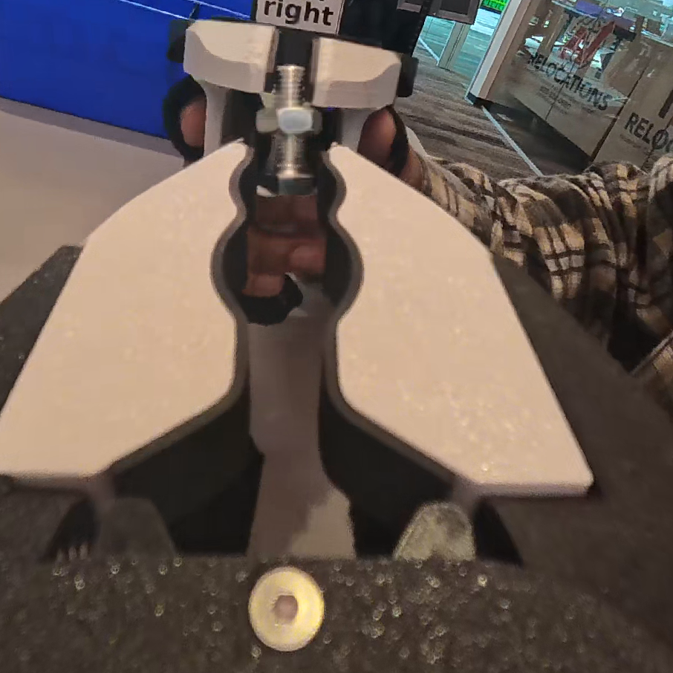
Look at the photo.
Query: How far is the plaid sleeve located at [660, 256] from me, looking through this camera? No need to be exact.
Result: 41 cm
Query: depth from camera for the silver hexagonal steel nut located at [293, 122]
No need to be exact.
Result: 13 cm
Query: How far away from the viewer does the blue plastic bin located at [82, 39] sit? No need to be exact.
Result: 39 cm
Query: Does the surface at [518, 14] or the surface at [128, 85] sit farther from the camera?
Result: the surface at [518, 14]
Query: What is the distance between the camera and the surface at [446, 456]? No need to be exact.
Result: 7 cm
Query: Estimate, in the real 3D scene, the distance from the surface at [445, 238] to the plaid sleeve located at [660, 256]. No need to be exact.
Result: 37 cm
